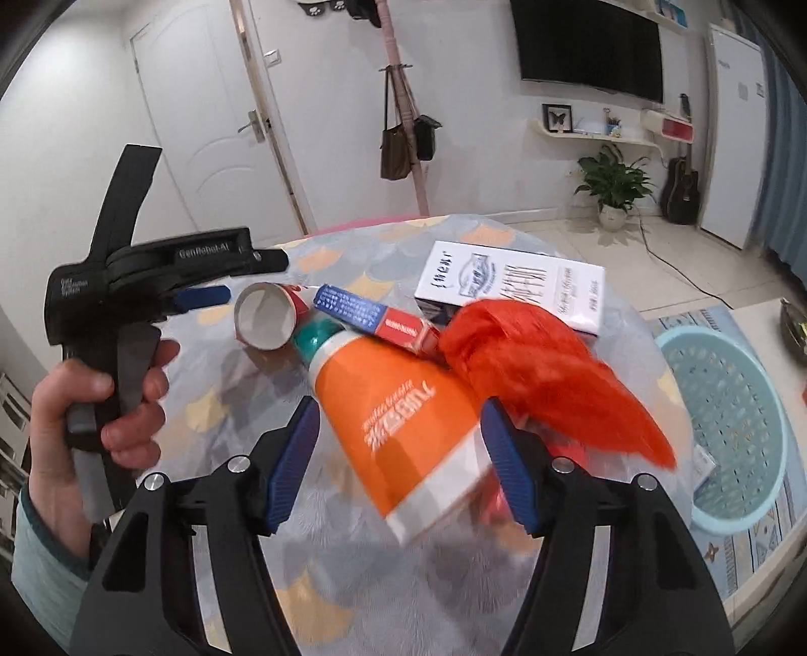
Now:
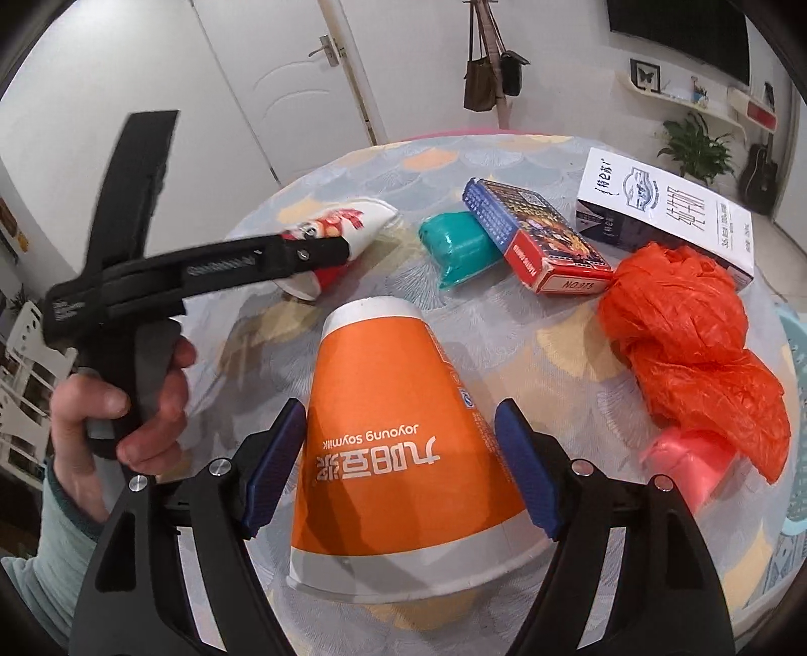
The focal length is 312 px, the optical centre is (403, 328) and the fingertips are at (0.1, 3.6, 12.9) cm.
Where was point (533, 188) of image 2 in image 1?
[398, 281]
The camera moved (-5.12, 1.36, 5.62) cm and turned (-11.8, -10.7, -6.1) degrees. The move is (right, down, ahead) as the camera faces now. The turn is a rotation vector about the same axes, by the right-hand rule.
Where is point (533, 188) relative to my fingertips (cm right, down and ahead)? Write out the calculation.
In image 1: (398, 281)
Lens distortion: too large to triangulate
Depth by eye ~ 22.4 cm
Right of the camera ~ 10.8 cm
Down from the camera ~ -11.6 cm
Offset = (right, down, depth) - fingertips = (10.8, -11.6, 22.4) - (0.1, 3.6, 12.9) = (10.7, -15.2, 9.5) cm
Would closing now pinch that exact spot? no
